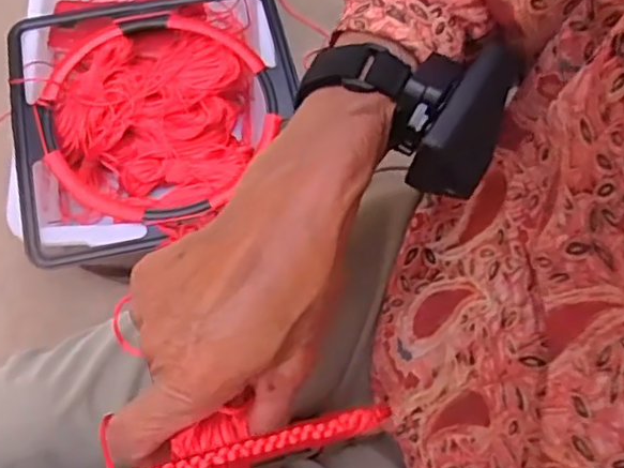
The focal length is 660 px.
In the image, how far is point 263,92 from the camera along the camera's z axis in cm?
80.2

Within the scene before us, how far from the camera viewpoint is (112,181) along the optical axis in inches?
32.13

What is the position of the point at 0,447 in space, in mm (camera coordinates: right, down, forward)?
(-195, 134, 400)

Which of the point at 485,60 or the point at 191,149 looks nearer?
the point at 485,60

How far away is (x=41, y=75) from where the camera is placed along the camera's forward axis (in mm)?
769

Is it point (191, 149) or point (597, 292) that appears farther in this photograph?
point (191, 149)

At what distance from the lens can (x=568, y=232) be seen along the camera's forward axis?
296 mm

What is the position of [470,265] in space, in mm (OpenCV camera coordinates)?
(87, 17, 370)

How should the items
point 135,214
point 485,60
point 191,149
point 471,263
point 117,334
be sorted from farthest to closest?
point 191,149 → point 135,214 → point 117,334 → point 471,263 → point 485,60

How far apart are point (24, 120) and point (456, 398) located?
59.0 cm

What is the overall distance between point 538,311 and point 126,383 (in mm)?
244

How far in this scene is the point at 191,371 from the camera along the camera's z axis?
0.819 feet

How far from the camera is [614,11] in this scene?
28.6 cm

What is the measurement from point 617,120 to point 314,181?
121mm

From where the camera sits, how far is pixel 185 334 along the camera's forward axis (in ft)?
0.839

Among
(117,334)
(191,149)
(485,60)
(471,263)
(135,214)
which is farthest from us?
(191,149)

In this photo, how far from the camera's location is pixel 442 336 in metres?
0.376

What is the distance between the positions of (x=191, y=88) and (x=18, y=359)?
44.3cm

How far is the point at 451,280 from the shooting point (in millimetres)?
381

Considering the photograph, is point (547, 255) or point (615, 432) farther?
point (547, 255)

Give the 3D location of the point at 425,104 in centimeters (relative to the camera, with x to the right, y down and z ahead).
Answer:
(4.8, -5.5, 28.4)

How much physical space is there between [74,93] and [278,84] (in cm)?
24.7

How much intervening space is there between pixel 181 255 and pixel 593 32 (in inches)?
8.11
